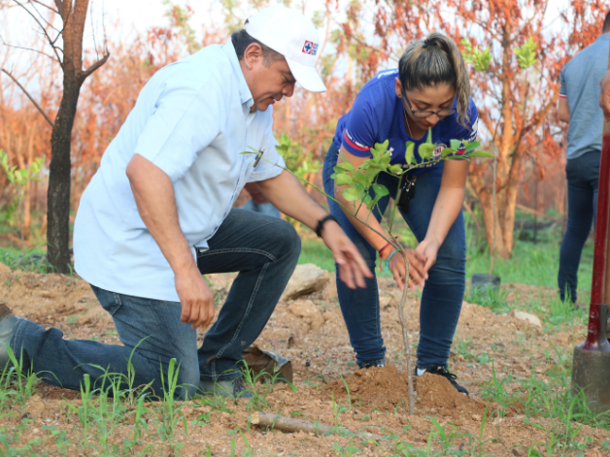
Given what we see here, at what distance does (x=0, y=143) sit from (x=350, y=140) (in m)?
8.71

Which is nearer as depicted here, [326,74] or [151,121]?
[151,121]

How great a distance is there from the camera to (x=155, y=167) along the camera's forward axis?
5.52 feet

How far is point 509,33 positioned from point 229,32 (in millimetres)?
5077

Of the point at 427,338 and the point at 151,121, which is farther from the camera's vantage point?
the point at 427,338

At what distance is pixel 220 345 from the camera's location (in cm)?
229

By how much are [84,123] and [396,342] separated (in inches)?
303

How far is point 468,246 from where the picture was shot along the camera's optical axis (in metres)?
7.70

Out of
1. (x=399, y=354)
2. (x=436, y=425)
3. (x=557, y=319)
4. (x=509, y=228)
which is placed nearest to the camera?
(x=436, y=425)

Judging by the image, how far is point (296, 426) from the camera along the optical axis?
1.66 meters

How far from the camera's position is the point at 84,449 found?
1.46 m

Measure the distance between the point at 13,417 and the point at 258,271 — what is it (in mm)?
1011

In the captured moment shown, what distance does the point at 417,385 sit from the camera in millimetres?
2120

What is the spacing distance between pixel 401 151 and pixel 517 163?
5.18 m

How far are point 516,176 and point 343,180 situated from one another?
233 inches

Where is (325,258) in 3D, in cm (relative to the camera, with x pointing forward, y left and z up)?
(742, -28, -41)

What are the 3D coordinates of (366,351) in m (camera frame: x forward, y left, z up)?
(2.44, -0.28, -0.55)

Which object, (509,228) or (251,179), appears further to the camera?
(509,228)

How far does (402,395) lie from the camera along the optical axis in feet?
6.72

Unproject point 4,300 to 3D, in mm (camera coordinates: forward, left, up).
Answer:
(3513, 1895, -454)

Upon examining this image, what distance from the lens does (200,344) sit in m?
2.88

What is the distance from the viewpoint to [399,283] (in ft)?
6.58

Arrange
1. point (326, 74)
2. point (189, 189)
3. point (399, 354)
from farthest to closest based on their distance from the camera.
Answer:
point (326, 74)
point (399, 354)
point (189, 189)
